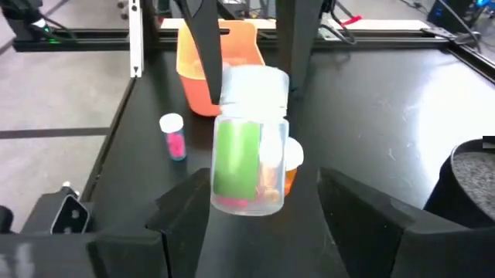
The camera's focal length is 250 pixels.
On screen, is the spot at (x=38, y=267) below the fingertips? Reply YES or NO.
YES
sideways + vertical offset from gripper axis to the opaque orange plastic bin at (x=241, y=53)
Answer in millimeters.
left 18 millimeters, up 39 millimeters
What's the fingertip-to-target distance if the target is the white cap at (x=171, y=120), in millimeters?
217 millimeters
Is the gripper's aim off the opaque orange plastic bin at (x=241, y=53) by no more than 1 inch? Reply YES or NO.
NO
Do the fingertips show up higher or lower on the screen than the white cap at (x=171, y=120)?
lower
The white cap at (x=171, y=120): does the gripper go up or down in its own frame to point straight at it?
down
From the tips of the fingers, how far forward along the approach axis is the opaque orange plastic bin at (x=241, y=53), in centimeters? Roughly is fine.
44 centimeters
